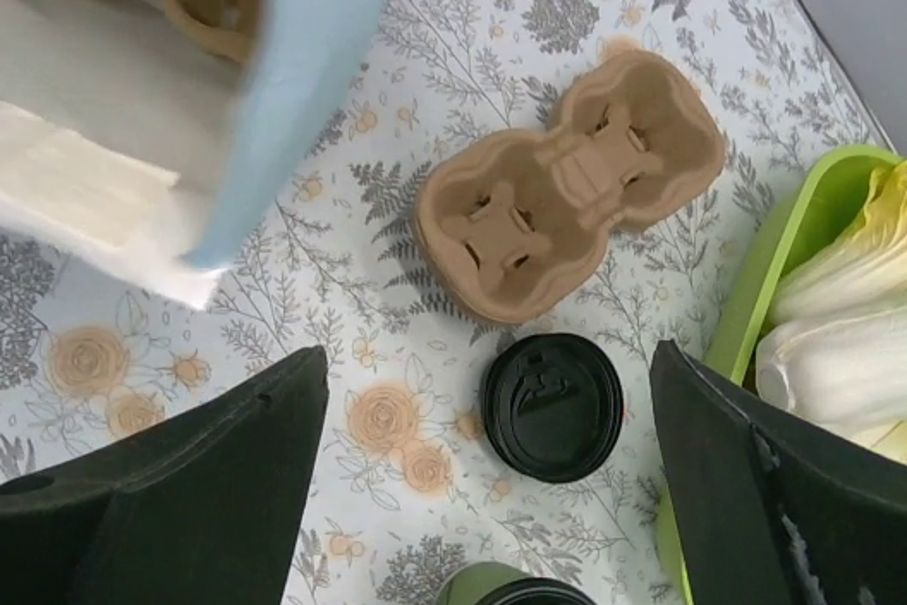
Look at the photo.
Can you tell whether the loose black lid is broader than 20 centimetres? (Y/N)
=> N
